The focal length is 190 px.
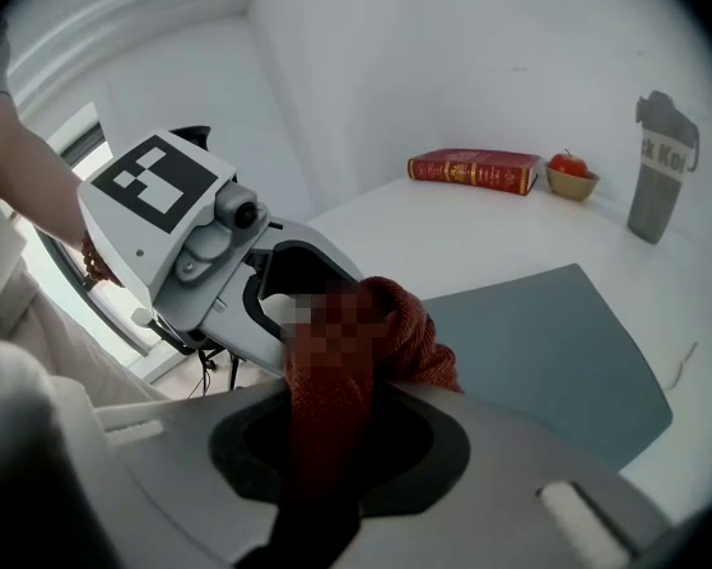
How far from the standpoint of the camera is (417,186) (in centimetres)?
40.5

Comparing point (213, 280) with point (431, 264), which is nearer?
point (213, 280)

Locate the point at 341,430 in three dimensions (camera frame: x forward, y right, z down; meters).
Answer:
(0.075, -0.006, 0.066)

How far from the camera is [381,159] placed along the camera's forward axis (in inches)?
27.31

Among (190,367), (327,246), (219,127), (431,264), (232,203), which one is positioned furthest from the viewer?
(190,367)

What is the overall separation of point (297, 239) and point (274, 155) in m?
1.319

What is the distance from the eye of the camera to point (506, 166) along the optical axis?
0.906ft

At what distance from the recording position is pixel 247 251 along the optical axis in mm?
121

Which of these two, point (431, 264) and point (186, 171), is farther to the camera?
point (431, 264)

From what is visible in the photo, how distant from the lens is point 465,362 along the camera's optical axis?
112 millimetres

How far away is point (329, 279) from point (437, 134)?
0.606m

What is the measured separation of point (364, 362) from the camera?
8.7 centimetres

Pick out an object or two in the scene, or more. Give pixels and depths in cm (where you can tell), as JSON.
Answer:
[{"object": "cloth", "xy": [385, 331], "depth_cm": 10.2}, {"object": "grey cover", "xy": [548, 343]}]

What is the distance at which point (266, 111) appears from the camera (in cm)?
92.5

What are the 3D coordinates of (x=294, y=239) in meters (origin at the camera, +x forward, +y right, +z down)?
(0.147, -0.049, -0.036)

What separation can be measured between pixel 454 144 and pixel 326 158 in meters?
0.714

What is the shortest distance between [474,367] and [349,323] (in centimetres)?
8.6

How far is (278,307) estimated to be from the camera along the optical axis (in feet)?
0.701
